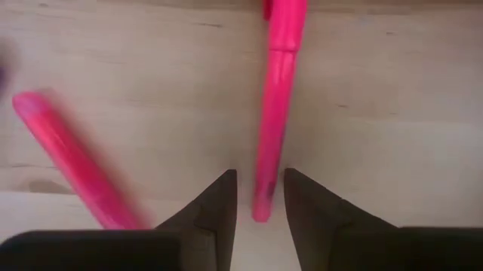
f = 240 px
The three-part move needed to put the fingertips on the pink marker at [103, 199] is 0.071 meters to the left, 0.008 meters down and 0.005 meters back.
